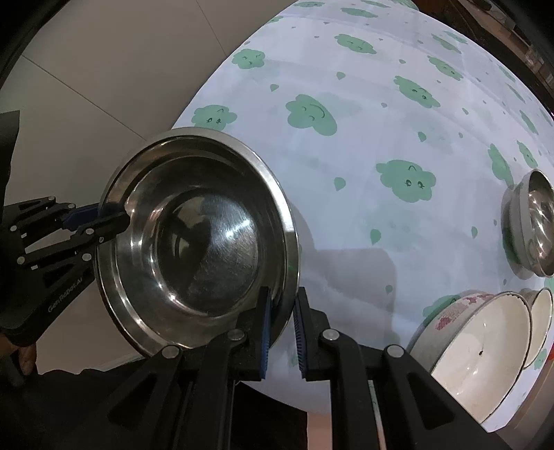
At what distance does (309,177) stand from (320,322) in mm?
147

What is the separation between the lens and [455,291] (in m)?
0.159

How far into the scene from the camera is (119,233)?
0.509 ft

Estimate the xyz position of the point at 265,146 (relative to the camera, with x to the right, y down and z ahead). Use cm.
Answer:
(-1.5, -9.7, 21.0)

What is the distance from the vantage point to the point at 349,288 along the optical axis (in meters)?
0.181

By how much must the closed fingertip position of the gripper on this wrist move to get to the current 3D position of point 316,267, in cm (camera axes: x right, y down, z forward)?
(3.3, -1.1, 5.9)

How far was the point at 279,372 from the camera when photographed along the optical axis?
17.5 cm

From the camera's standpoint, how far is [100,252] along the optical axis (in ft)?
0.458

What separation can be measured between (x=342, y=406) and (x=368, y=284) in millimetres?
149

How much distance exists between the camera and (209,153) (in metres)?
0.136

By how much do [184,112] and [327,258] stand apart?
268mm

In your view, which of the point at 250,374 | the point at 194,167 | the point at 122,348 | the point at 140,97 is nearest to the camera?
the point at 250,374

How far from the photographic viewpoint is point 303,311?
0.097 meters

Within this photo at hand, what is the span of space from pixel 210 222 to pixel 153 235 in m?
0.062

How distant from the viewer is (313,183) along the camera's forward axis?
197 millimetres

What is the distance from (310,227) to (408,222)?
0.320 feet

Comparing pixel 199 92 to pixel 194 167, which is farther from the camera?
pixel 199 92

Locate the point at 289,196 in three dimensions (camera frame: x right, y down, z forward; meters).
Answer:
(0.010, -0.040, 0.200)

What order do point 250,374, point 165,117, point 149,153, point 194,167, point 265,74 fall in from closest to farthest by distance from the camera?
point 250,374 < point 149,153 < point 194,167 < point 265,74 < point 165,117

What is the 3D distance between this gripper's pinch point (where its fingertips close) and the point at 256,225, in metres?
0.060

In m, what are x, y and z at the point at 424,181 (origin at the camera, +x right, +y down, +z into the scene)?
(0.150, -0.059, 0.177)

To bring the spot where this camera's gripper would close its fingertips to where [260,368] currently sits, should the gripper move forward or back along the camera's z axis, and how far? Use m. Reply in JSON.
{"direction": "back", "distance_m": 0.064}

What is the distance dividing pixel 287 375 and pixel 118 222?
206 mm

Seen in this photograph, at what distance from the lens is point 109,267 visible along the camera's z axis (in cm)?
14.8

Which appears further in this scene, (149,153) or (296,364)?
(296,364)

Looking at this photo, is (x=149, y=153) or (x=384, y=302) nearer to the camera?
(x=149, y=153)

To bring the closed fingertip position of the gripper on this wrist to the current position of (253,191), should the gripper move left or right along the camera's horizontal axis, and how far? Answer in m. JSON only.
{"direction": "left", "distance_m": 0.019}
